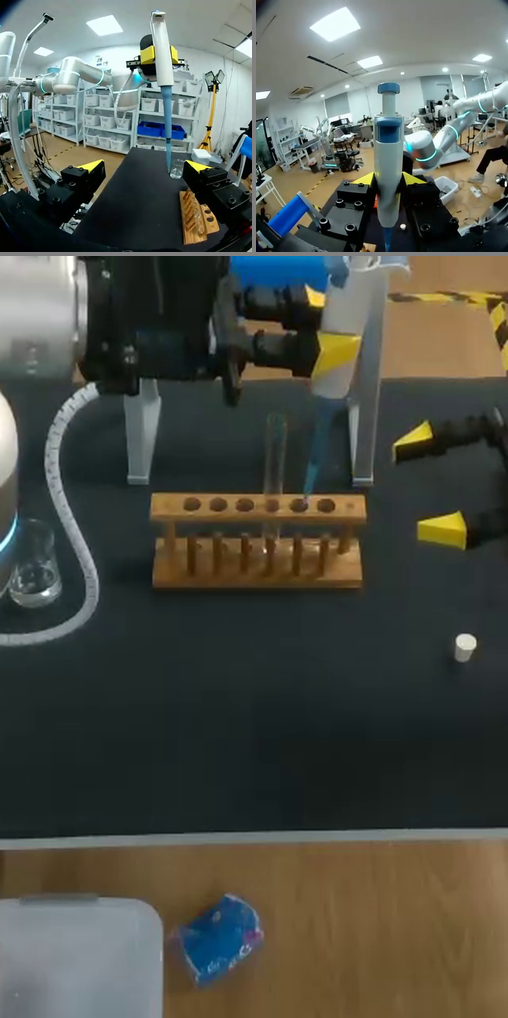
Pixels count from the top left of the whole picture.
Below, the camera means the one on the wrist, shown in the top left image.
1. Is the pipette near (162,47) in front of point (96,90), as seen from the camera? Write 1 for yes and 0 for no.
1
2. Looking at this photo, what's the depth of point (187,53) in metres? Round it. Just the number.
1.9
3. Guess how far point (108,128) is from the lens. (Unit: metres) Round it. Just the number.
2.2
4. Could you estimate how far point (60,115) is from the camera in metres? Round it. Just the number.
2.6
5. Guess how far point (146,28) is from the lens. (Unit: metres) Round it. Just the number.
1.5
